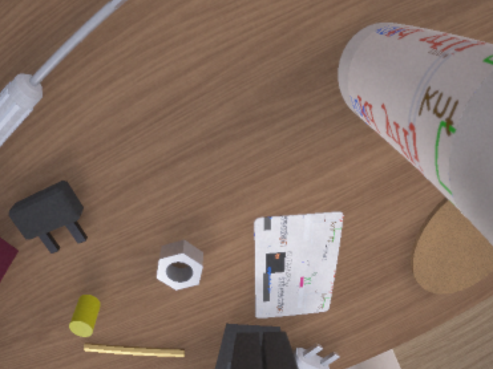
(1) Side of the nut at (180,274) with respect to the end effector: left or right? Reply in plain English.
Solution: That's left.
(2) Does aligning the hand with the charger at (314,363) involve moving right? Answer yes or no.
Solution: Yes.
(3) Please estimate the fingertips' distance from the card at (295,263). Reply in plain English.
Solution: Something like 13.2 centimeters.
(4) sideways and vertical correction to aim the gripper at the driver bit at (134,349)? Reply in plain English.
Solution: 8.0 centimeters to the left and 14.4 centimeters down.
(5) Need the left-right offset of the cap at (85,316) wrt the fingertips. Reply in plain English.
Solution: 10.2 centimeters to the left to line up with the cap at (85,316).
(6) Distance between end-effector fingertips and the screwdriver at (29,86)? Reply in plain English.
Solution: 15.2 centimeters from the fingertips.
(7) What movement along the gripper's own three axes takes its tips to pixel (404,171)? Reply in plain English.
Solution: Should be 9.6 centimeters to the right, 0.4 centimeters up and 11.6 centimeters forward.
